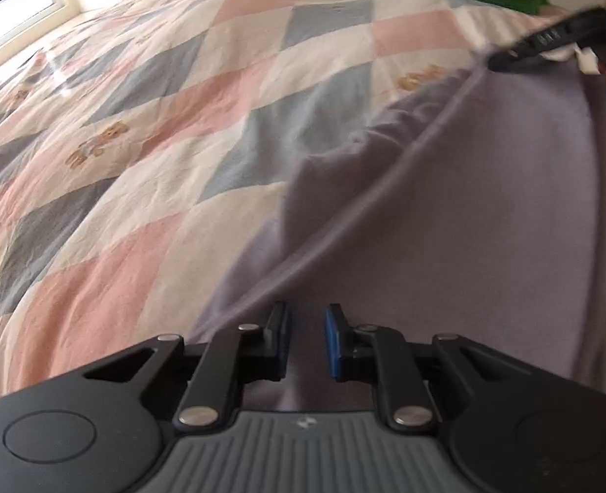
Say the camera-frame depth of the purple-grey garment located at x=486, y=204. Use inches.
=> Around 7.9 in.
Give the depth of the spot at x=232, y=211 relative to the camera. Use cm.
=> Around 23.1 cm.
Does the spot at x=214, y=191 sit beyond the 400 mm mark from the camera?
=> No.
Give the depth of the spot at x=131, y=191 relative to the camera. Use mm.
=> Around 282 mm.
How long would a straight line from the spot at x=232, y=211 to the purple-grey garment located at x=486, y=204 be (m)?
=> Around 0.159 m.
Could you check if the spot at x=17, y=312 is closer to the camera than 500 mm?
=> Yes.
